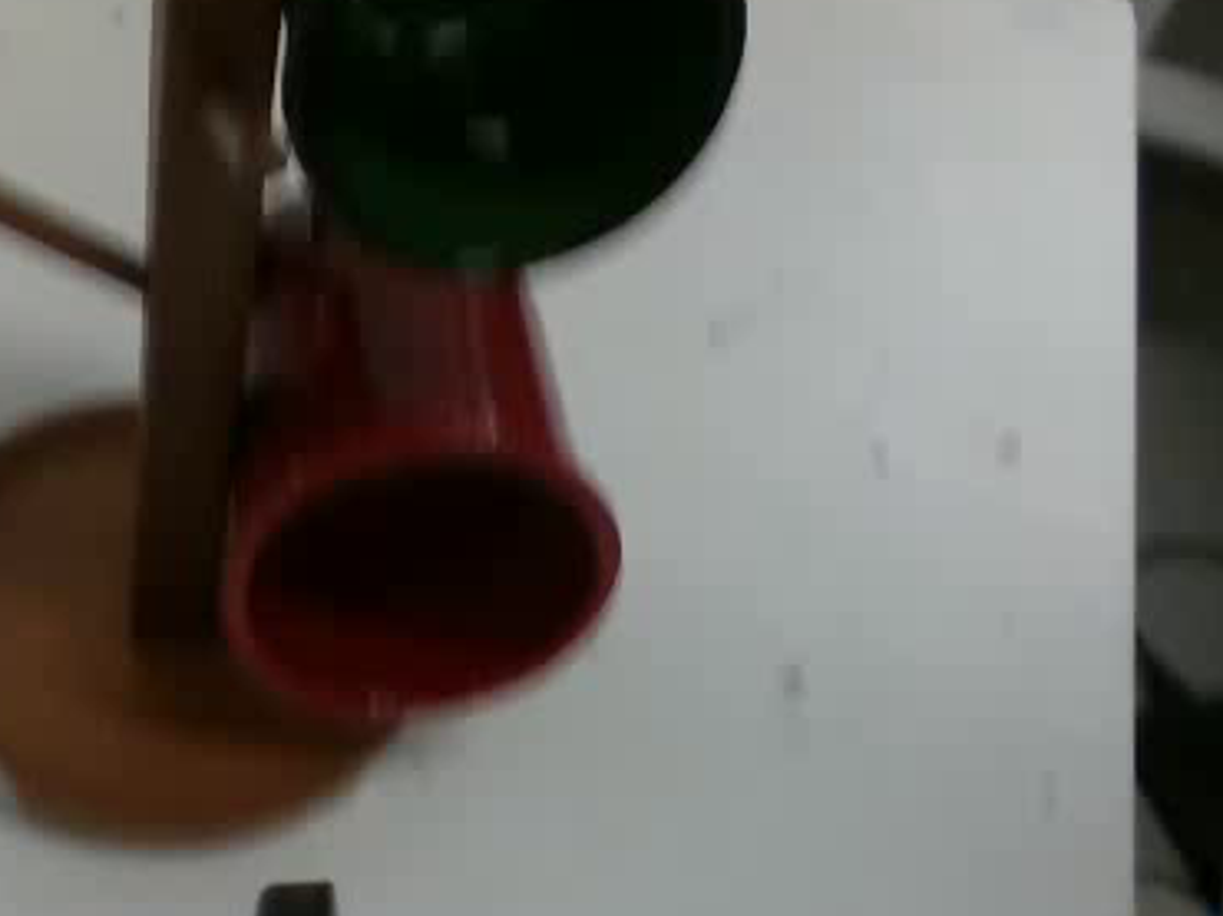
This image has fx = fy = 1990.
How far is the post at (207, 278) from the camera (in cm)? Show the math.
Actual span ≈ 2.3 cm
Opposite edges: (147, 275), (252, 281)
Span in pixels = sqrt((252 - 147)^2 + (281 - 275)^2) = 105 px
Depth = focal length * actual span / span in pixels = 1990 * 2.3 / 105 = 43.6 cm
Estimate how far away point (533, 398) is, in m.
0.455
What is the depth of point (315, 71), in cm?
38.1
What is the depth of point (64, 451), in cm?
56.9
